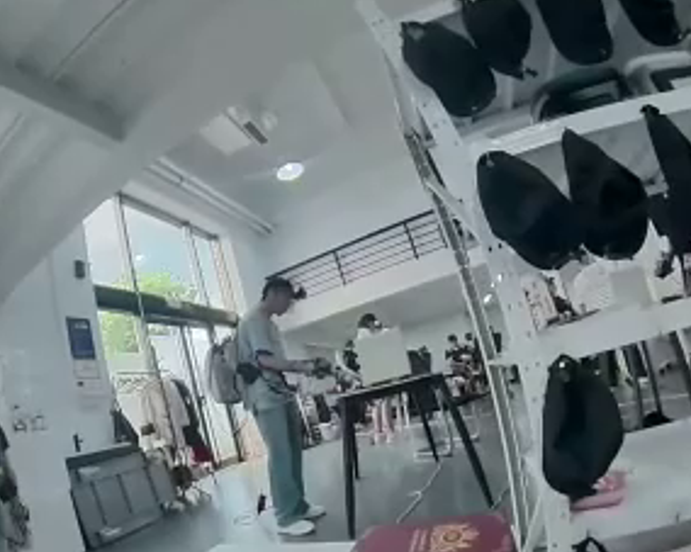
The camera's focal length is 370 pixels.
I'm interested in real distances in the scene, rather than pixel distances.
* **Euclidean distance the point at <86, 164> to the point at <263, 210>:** 490 centimeters
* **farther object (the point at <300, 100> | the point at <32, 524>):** the point at <300, 100>
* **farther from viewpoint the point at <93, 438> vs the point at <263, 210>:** the point at <263, 210>
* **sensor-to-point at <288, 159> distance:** 626 centimeters
